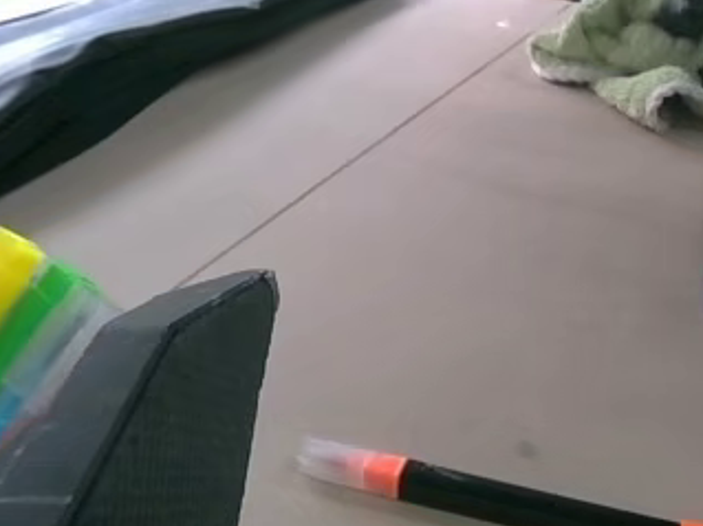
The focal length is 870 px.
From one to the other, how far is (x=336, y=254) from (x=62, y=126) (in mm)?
185

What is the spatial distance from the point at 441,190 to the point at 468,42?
23.9 centimetres

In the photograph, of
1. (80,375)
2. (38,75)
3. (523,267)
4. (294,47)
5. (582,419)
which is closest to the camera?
(80,375)

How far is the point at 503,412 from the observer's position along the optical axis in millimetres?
265

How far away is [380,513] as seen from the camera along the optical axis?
237mm

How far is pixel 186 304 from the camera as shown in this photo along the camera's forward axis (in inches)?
3.33

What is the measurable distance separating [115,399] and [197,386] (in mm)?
11

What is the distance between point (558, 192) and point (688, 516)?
7.55 inches

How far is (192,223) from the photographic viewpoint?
380mm

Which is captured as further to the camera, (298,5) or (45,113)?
(298,5)

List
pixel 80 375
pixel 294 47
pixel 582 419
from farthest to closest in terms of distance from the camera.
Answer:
pixel 294 47 > pixel 582 419 > pixel 80 375

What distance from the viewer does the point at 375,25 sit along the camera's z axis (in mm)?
642

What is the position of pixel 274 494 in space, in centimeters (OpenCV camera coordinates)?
(-2.0, 6.3, 24.5)

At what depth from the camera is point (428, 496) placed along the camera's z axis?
0.237m

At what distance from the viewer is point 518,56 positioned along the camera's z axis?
1.879ft

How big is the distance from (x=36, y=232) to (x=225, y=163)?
9.5 centimetres

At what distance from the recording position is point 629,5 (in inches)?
19.62

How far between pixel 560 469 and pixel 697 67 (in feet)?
1.066

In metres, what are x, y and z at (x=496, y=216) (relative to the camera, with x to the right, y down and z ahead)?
(0.063, -0.020, 0.372)

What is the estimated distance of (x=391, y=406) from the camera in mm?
270

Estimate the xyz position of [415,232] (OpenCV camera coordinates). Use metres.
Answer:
(0.027, -0.013, 0.365)

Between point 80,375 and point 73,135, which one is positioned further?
point 73,135
